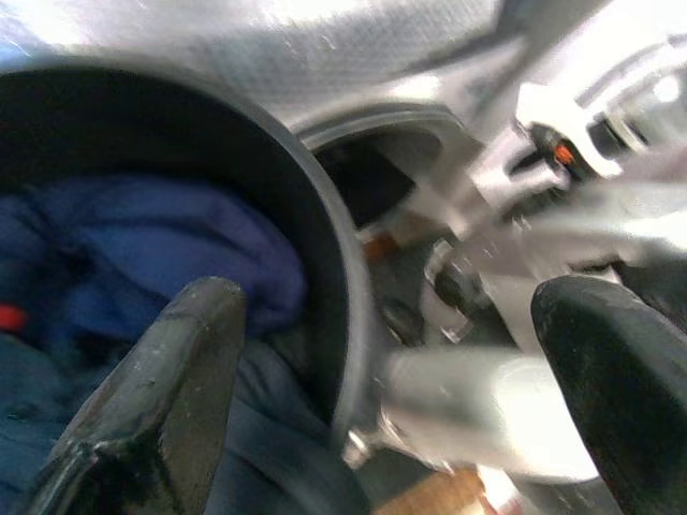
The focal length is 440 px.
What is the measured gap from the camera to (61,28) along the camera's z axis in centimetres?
26.1

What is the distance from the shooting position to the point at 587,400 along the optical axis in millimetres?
79

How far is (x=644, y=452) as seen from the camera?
0.067 metres

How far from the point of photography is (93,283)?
0.270m

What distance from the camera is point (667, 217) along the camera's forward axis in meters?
0.353

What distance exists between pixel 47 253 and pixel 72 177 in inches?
2.11

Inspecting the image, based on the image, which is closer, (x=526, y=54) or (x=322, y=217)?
(x=322, y=217)

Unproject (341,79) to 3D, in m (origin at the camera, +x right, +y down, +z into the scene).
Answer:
(-0.004, -0.148, 0.365)

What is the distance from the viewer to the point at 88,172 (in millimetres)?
290

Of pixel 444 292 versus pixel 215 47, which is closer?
pixel 215 47

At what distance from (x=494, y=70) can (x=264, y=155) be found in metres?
0.395

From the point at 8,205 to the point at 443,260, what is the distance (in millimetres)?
528

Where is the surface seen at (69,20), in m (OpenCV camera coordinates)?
(-0.165, -0.140, 0.258)

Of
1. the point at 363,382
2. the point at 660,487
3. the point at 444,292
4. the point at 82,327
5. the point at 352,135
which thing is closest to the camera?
the point at 660,487

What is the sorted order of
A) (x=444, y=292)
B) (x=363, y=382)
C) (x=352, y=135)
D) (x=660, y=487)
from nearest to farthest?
(x=660, y=487)
(x=363, y=382)
(x=352, y=135)
(x=444, y=292)

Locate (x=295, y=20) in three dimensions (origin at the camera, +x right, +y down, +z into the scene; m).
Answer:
(-0.035, -0.162, 0.299)

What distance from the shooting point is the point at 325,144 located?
405 mm

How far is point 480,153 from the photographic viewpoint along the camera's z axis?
24.19 inches

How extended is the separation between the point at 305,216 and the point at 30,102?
168mm

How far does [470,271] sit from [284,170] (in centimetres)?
41.2

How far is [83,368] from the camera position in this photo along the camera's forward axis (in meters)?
0.269

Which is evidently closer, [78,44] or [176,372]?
[176,372]

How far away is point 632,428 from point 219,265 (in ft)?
0.741
